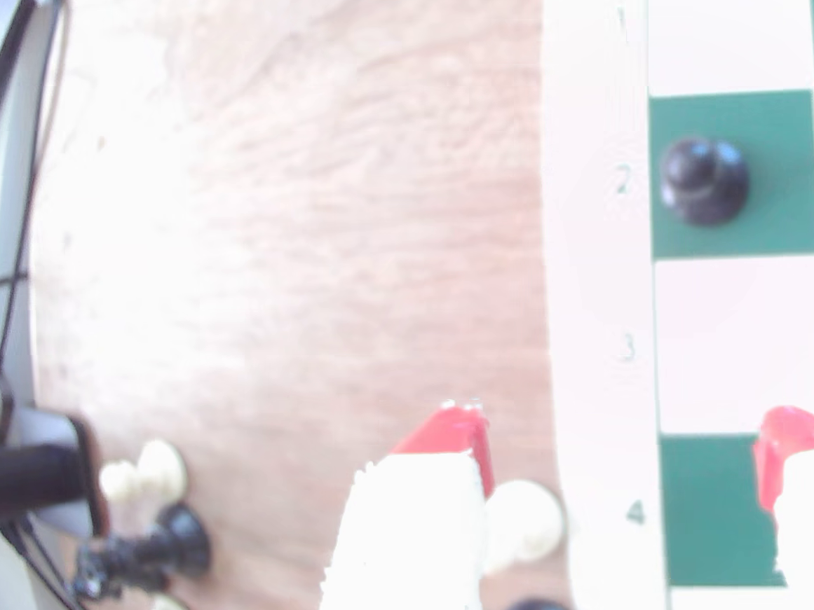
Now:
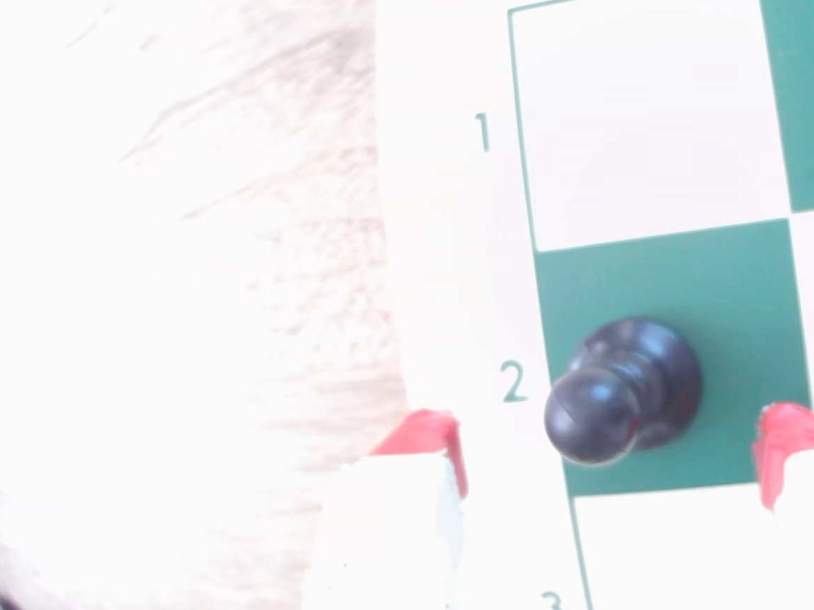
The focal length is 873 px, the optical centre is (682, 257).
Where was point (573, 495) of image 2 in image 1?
[654, 261]
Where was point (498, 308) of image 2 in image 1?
[618, 132]
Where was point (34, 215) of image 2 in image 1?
[207, 64]
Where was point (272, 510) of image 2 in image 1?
[408, 283]
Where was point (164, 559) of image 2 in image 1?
[284, 339]
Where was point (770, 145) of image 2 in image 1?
[806, 44]
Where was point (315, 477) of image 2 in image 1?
[453, 253]
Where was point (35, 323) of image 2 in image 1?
[190, 150]
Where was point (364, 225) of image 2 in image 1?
[526, 75]
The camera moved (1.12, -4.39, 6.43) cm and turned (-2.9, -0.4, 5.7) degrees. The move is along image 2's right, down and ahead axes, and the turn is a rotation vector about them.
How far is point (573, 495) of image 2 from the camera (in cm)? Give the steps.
Match in image 1: (654, 261)
Lens distortion: too large to triangulate
Depth by eye ≈ 12.6 cm
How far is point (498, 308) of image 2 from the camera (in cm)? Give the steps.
Match in image 1: (618, 132)
Lens distortion: small
Without the rotation = (618, 132) rotated by (2.9, 0.4, -5.7) degrees = (609, 93)
Shift in y = 93 − 308 = -215 px
Pixels from centre = 93 − 257 = -164 px
Depth = (focal length × move down − pixels from centre × move ahead) ÷ shift = (873 × (-4.39) − (-164) × 6.43) ÷ (-215) = (-3832.47 − (-1054.52)) ÷ (-215) = -2777.95 ÷ (-215) = 12.9 cm
